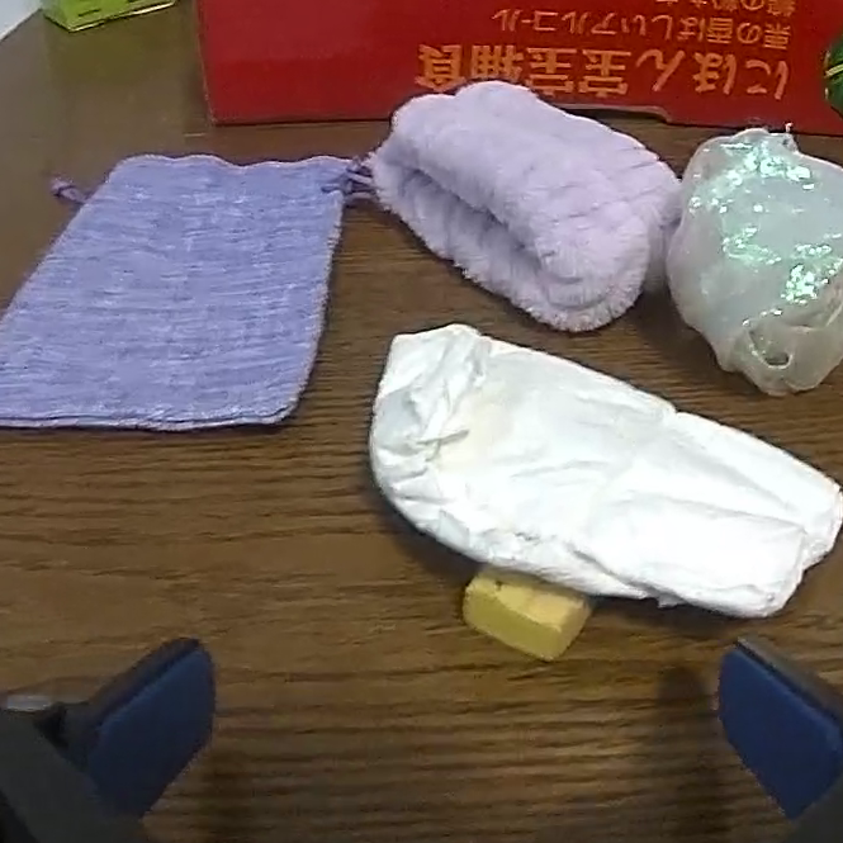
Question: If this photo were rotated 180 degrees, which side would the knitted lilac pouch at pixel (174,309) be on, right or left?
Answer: Right

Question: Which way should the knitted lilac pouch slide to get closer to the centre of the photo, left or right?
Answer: Right

